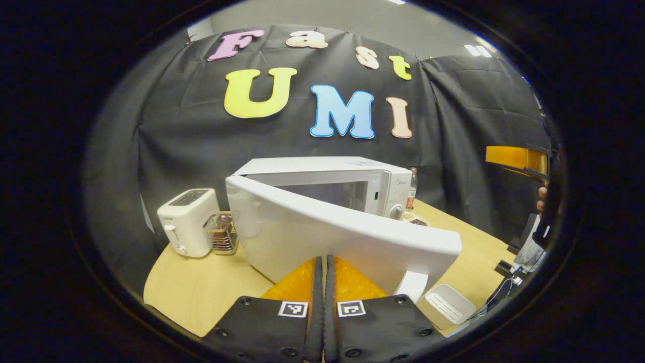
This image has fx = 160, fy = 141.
How far off is the white microwave at pixel 348,169 from whoever took this picture, in centimetres?
35.3 centimeters
How far off is the surface at 222,166 from whoever took this picture, in centimetres?
60.6 centimeters
How far off is the surface at 363,103 from whoever took this picture, in centimetres?
77.1 centimeters
How far off is the surface at 411,265 from whoever took this picture, in centimetres?
10.1 centimeters
How far off is the surface at 365,106 from whoever took this picture, in centimetres?
77.9 centimeters
